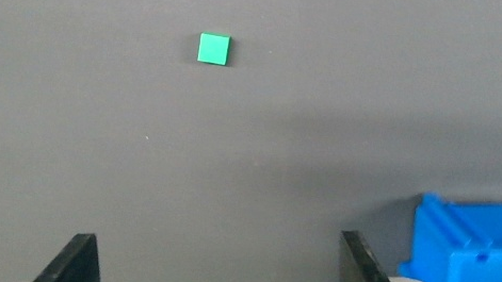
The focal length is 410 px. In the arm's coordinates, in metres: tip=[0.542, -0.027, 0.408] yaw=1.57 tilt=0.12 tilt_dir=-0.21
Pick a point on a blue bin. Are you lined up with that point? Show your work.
Blue bin: pixel (499, 253)
Spot straight below the gripper: (245, 88)
Error right in the image ≈ 0.281 m
Error up in the image ≈ -0.167 m
Image right, in the arm's axes = (cos(yaw), sin(yaw)) = (cos(1.57), sin(1.57)) = (0.001, 1.000)
Image up, in the arm's axes = (-sin(yaw), cos(yaw)) = (-1.000, 0.001)
Move = error right * image right + error up * image up = 0.281 * (0.001, 1.000) + (-0.167) * (-1.000, 0.001) = (0.167, 0.281) m
Goal = tip + move = (0.542, -0.027) + (0.167, 0.281) = (0.709, 0.254) m
Distance to move = sqrt(0.167^2 + 0.281^2) = 0.327 m
Lined up (within 0.02 m)? 0.327 >= 0.02, so no
